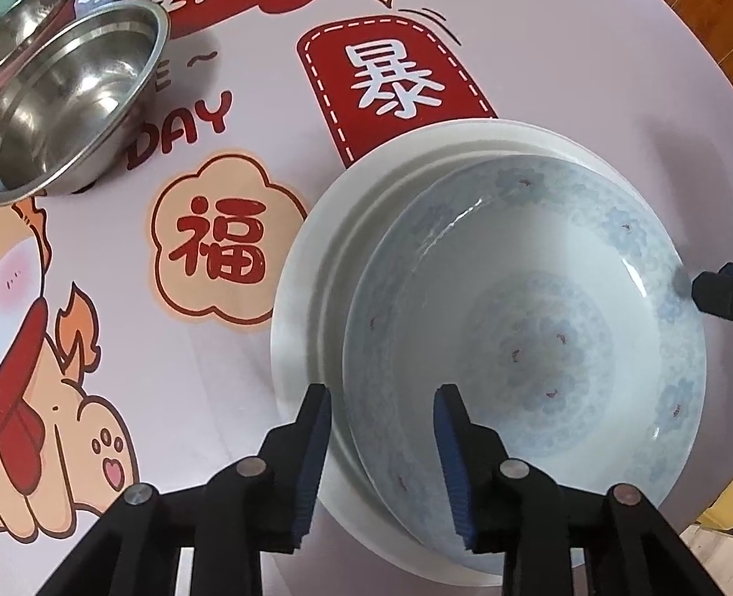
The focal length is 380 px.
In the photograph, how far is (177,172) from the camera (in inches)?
7.12

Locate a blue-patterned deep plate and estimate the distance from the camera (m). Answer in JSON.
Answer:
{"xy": [535, 327], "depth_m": 0.158}

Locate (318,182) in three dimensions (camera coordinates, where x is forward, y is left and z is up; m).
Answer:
(0.183, 0.024, 0.057)

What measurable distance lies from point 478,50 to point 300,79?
12.2cm

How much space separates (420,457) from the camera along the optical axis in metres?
0.14

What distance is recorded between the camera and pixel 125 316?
163 millimetres

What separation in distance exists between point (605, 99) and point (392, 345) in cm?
24.2

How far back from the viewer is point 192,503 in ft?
0.23

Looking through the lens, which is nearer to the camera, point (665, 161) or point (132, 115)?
point (132, 115)

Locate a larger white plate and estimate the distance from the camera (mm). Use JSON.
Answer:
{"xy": [312, 283], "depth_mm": 153}

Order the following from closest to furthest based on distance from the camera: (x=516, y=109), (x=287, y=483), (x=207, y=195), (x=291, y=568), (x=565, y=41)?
1. (x=287, y=483)
2. (x=291, y=568)
3. (x=207, y=195)
4. (x=516, y=109)
5. (x=565, y=41)

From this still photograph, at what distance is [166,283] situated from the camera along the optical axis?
168mm

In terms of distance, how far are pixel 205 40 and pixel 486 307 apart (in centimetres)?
25.1

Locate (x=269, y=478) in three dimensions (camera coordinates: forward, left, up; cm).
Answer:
(7.5, 2.1, -3.9)

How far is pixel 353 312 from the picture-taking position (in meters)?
0.14

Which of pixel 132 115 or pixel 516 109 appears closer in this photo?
pixel 132 115

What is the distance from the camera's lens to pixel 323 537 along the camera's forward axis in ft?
0.48

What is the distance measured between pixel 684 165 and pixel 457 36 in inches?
7.89

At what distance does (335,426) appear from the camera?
14.5 cm
